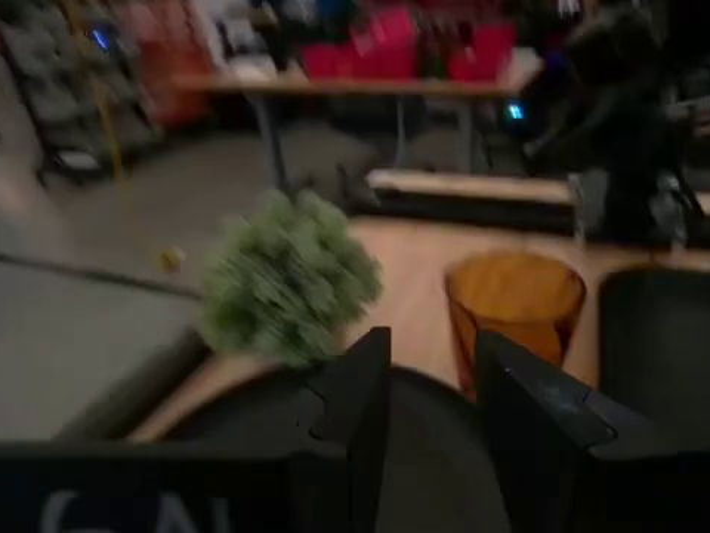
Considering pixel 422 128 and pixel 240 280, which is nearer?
pixel 240 280

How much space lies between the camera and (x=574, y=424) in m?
0.061

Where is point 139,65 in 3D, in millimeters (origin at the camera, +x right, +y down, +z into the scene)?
(-1530, -1434, 3566)

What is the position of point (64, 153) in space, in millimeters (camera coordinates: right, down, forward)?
(-1924, -752, 3353)

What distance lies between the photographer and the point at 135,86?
11.777 feet

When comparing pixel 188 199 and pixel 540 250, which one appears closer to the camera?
pixel 540 250

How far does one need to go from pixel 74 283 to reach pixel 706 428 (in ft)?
8.345

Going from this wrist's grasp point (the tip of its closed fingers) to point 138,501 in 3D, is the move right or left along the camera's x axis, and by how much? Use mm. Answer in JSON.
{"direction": "left", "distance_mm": 35}

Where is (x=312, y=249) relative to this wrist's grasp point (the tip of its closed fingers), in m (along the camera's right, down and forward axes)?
(-0.049, -0.032, 0.240)

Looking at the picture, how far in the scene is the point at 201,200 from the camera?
9.998 feet

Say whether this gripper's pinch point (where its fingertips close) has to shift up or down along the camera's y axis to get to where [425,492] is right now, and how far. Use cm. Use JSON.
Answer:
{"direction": "down", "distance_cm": 12.0}

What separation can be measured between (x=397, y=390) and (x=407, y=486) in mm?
74

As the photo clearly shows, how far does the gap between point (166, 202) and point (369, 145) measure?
1.322 m

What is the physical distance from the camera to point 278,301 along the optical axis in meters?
0.332

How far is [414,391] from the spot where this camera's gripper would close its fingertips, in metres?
0.255

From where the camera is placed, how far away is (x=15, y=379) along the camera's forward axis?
1786mm

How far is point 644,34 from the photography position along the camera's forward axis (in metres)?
0.349

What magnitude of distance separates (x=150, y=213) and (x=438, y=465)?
293.8 cm

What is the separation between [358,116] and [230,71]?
83.4cm

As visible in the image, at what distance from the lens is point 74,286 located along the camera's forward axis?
7.610ft

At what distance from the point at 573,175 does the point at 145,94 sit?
12.055 ft

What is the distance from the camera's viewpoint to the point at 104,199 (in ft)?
10.541

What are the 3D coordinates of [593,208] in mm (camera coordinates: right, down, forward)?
(294, -72, 564)

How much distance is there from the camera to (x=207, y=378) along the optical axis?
41.5cm

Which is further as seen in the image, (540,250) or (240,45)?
(240,45)

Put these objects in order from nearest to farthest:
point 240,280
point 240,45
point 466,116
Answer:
point 240,280, point 466,116, point 240,45

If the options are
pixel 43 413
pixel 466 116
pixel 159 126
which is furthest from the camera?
pixel 159 126
